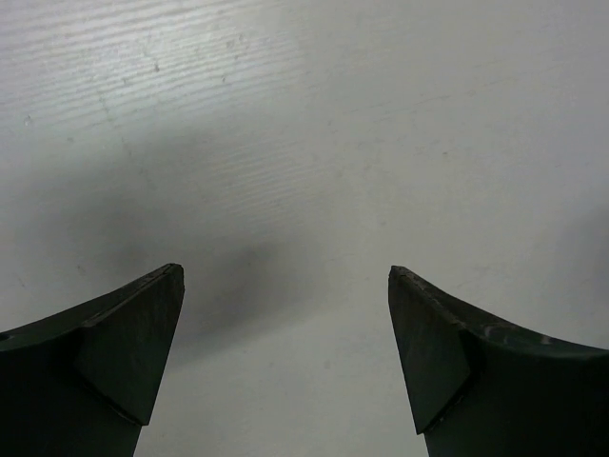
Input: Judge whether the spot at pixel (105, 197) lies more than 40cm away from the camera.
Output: No.
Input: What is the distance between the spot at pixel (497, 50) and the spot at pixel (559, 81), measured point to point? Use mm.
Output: 75mm.
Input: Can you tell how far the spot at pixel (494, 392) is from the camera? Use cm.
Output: 6.7cm.
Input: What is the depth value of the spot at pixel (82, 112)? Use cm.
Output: 19.0cm.
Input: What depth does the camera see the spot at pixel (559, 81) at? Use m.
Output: 0.300m.
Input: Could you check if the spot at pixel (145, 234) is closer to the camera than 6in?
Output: No.
